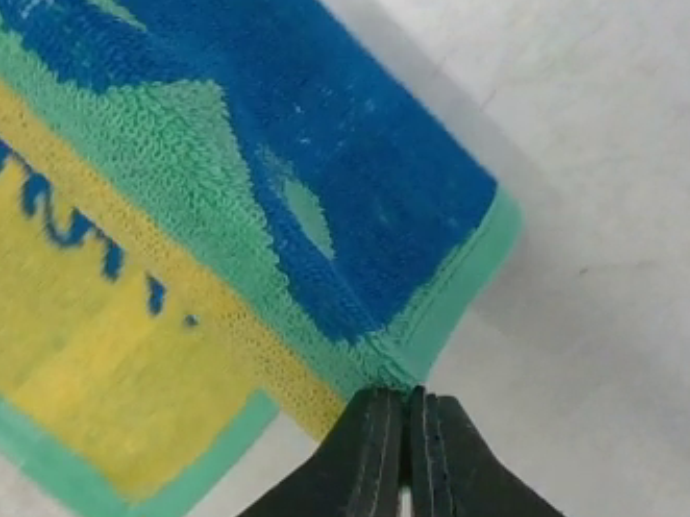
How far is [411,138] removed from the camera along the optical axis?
0.215m

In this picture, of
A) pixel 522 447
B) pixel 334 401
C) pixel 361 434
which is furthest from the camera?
pixel 522 447

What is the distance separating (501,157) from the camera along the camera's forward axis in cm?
22.8

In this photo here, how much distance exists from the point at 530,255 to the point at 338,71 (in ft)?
0.249

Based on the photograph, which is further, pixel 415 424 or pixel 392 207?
pixel 392 207

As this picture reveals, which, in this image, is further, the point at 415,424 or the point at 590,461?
the point at 590,461

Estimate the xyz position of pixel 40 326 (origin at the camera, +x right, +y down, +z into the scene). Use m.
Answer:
(-0.086, 0.019, 0.239)

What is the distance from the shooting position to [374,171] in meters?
0.208

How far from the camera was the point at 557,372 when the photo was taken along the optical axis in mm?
245

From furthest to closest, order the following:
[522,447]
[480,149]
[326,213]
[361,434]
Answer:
[522,447] → [480,149] → [326,213] → [361,434]

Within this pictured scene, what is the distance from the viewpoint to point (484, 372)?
0.803 feet

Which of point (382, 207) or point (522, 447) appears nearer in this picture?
point (382, 207)

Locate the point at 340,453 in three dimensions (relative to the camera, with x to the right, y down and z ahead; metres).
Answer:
(0.000, 0.025, 0.106)

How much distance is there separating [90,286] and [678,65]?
17.4 centimetres

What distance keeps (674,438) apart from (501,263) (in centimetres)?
8.4

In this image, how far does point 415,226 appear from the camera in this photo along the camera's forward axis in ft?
0.681

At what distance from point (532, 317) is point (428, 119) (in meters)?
0.067

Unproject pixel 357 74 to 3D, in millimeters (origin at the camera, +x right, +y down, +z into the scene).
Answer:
(4, -48, 215)

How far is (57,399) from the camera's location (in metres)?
0.245

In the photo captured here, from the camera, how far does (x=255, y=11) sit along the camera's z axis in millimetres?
207

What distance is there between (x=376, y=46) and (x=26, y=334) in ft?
0.418

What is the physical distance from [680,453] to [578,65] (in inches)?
4.99

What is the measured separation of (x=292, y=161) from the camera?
0.203 m
